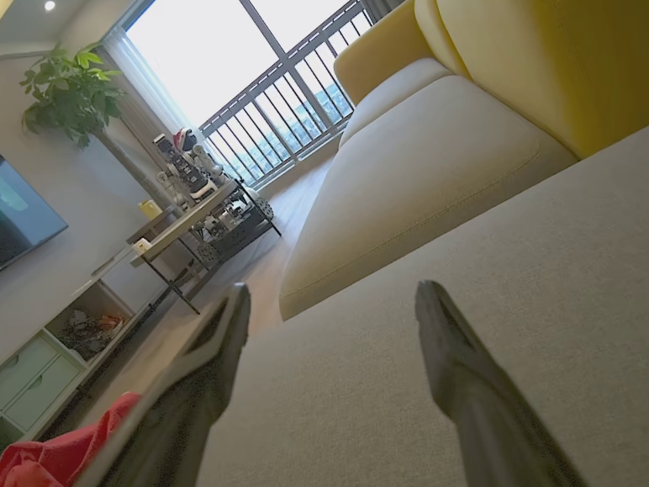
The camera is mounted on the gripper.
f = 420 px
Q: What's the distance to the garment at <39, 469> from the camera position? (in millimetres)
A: 391 millimetres or so.
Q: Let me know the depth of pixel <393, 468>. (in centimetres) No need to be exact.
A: 25 centimetres.
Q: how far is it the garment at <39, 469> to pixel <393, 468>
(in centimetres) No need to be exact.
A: It comes to 36 centimetres.
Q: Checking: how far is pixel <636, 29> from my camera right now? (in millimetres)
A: Roughly 474 millimetres from the viewpoint.
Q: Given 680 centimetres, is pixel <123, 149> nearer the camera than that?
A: Yep.
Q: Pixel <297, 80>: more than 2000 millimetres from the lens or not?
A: Yep.
